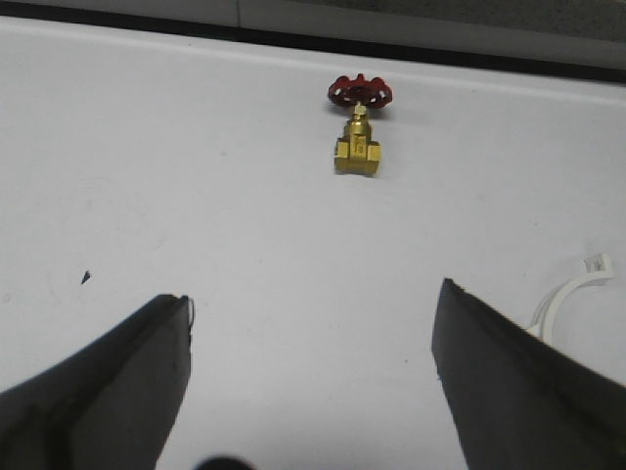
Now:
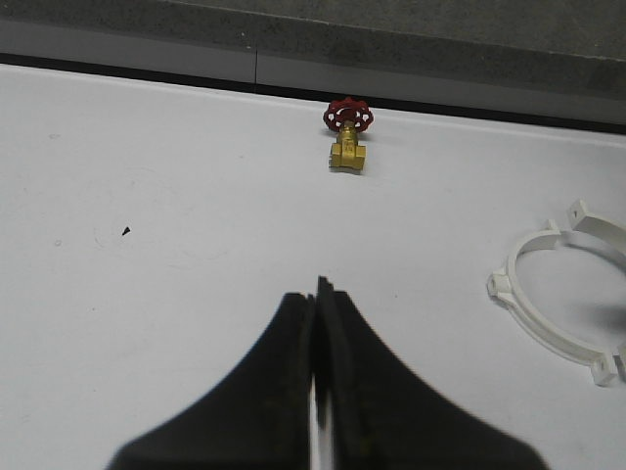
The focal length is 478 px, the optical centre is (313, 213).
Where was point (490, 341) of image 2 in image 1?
hidden
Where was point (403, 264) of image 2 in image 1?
[417, 315]
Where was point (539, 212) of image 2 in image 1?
[591, 229]
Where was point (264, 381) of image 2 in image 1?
on the gripper
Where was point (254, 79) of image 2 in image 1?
[238, 21]
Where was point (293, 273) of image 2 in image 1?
[286, 333]
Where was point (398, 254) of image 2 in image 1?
[412, 299]
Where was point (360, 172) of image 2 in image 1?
[373, 175]
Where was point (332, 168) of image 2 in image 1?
[337, 170]
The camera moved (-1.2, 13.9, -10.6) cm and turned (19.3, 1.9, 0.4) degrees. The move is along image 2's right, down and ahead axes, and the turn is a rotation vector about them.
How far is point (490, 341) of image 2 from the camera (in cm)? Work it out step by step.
Same point in image 1: hidden, so can't triangulate
Depth by eye ≈ 36.7 cm
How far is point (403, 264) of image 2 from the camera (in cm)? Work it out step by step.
Same point in image 1: (417, 315)
Lens distortion: small
Corrected for the turn = (417, 315) rotated by (-19.3, -1.9, -0.4) degrees = (415, 502)
Parallax in y = 502 - 264 = 238 px
Pixels from centre = 502 - 213 = 289 px
Depth = (focal length * move down - pixels from centre * move ahead) / parallax = (478 * 13.9 - 289 * (-10.6)) / 238 = (6644.2 - (-3063.4)) / 238 = 9707.6 / 238 = 40.8 cm
